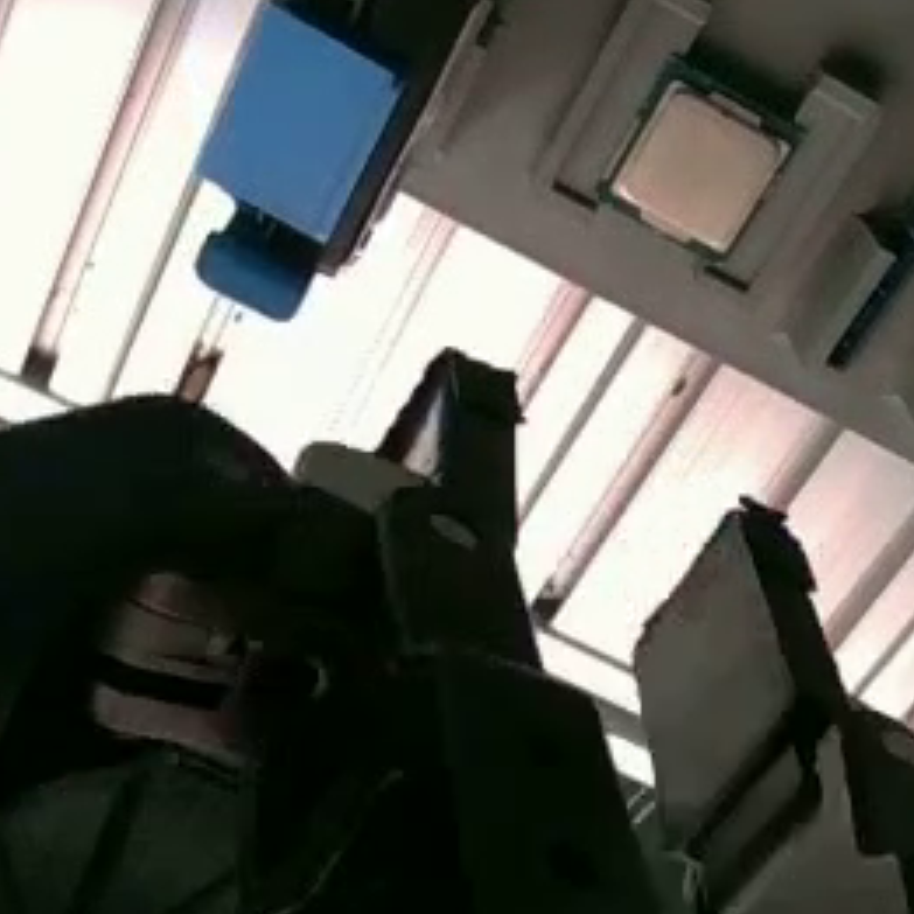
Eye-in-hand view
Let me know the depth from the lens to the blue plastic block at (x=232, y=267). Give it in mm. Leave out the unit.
198
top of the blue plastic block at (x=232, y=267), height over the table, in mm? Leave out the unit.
165
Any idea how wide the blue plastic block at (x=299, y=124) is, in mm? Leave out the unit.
20
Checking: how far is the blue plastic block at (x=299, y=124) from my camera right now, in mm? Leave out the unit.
191
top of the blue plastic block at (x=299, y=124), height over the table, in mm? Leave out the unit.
162
